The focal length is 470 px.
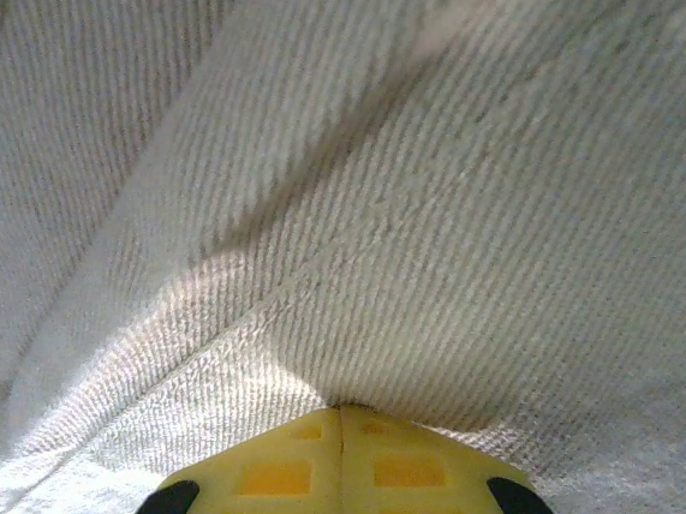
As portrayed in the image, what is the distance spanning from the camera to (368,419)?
83 mm

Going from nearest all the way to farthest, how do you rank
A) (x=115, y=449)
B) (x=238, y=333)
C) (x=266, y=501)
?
(x=266, y=501)
(x=238, y=333)
(x=115, y=449)

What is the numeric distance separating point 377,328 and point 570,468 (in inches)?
1.78

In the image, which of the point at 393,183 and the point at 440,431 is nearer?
the point at 393,183

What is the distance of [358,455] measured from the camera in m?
0.070

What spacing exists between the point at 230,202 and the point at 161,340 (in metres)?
0.037

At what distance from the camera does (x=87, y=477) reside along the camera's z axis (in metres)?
0.129

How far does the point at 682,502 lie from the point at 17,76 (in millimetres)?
128

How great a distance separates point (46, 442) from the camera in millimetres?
124

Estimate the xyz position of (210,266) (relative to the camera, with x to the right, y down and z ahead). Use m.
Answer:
(-0.021, 0.001, 0.075)

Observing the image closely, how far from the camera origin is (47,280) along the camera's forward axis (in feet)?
0.299

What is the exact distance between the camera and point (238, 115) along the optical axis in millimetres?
60

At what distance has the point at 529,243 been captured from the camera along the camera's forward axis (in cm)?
6.2

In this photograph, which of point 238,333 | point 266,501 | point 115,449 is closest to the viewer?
point 266,501

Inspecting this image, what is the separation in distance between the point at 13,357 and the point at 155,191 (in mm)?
75

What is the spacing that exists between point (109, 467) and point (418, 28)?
0.423ft

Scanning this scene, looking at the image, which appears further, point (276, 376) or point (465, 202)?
point (276, 376)

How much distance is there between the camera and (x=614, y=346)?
6.8 cm

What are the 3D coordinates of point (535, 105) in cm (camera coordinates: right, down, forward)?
(2.1, -1.7, 5.2)

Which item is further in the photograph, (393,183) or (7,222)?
(7,222)

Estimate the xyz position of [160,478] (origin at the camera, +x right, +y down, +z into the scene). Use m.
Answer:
(-0.050, 0.060, 0.127)

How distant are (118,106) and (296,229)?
0.030 m

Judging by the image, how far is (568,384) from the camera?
74mm
